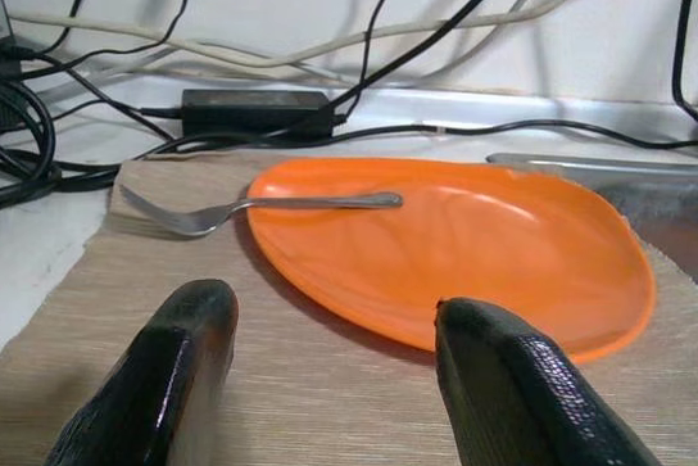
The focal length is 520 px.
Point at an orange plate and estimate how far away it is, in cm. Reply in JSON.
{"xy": [531, 244], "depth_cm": 31.3}
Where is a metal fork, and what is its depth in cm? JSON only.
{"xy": [200, 222], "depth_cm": 30.3}
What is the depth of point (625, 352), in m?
0.235
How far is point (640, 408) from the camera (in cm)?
20.7
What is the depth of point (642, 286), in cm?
27.1
